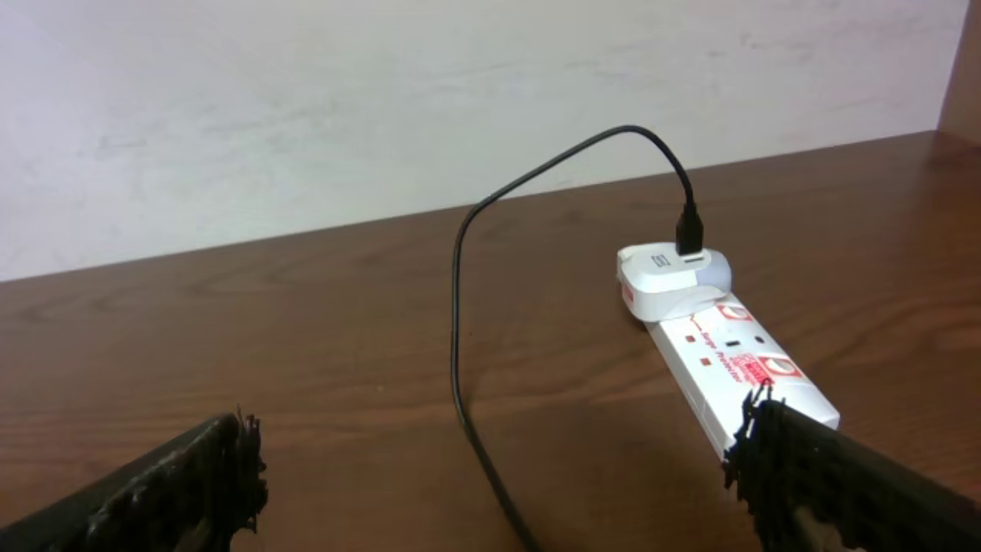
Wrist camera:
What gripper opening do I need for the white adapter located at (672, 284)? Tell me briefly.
Just about 7.6 cm.
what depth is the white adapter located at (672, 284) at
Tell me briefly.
34.1 cm.
